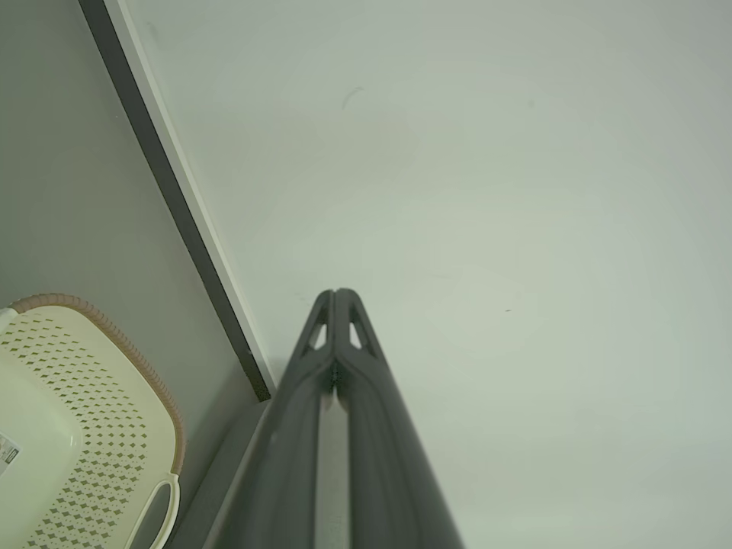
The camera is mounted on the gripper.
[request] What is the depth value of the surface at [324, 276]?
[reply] around 74.0cm
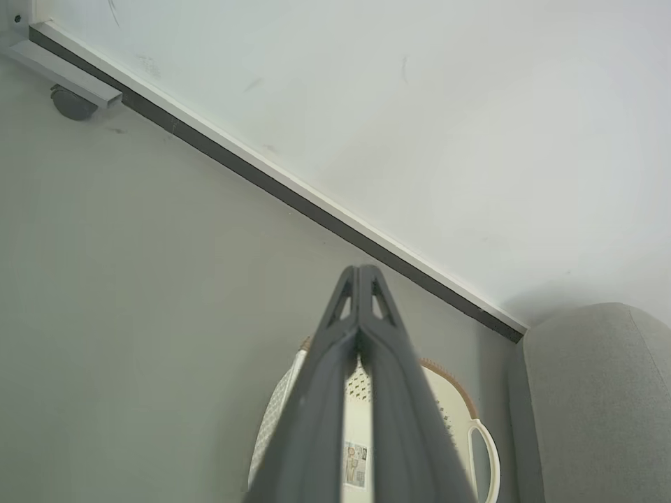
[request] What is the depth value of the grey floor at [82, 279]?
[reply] around 47.0cm
